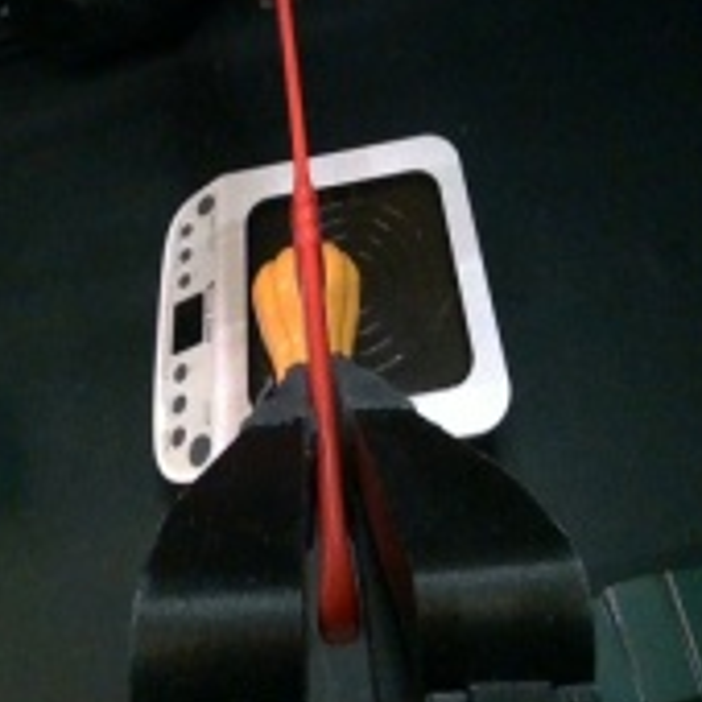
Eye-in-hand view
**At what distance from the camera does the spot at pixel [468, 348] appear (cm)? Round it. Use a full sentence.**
The z-distance from the camera to the spot at pixel [468, 348] is 32 centimeters.

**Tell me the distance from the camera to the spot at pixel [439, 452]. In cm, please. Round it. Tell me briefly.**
The depth at the spot at pixel [439, 452] is 10 centimeters.

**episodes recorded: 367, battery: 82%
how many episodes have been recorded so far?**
367 episodes have been recorded so far.

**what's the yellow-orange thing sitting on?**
the white and black cooktop

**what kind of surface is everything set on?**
a dark, plain surface

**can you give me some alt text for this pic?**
A black gripper holds a long red utensil above a portable cooktop with a yellow-orange vegetable-like object on it.

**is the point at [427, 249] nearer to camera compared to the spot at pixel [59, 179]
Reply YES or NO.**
YES

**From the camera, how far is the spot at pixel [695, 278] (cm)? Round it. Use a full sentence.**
In this image, the depth of the spot at pixel [695, 278] is roughly 37 centimeters.

